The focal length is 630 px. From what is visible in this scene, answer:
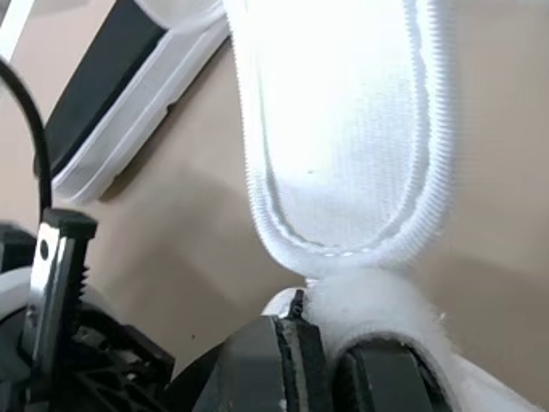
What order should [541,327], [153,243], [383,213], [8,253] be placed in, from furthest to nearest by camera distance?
[153,243] > [8,253] > [541,327] > [383,213]

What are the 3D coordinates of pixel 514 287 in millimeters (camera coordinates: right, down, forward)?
(53, 18, 140)

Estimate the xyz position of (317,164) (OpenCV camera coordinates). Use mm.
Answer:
(7, -7, 112)

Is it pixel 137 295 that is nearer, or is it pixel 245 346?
pixel 245 346

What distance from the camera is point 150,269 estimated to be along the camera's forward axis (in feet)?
0.878

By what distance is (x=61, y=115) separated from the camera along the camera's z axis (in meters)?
0.352

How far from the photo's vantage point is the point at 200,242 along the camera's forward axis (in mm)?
246

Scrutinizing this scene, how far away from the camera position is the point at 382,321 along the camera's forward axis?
0.085m

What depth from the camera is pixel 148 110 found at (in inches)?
11.71

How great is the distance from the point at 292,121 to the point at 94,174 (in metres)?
0.220

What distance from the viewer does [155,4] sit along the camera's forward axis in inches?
10.02

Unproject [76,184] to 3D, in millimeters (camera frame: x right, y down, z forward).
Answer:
(-101, -11, 319)

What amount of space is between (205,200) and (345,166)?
152 mm

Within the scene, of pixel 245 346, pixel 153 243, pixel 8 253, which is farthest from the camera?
pixel 153 243

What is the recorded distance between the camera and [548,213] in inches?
5.59

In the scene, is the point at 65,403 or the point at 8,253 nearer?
the point at 65,403

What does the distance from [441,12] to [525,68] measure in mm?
81

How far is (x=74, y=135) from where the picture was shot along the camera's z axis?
1.055 feet

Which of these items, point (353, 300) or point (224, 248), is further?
point (224, 248)

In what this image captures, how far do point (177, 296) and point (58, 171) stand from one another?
118mm

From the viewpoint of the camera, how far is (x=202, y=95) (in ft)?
0.940

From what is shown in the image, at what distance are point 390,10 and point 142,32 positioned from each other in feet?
0.727

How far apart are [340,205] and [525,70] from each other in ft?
0.273
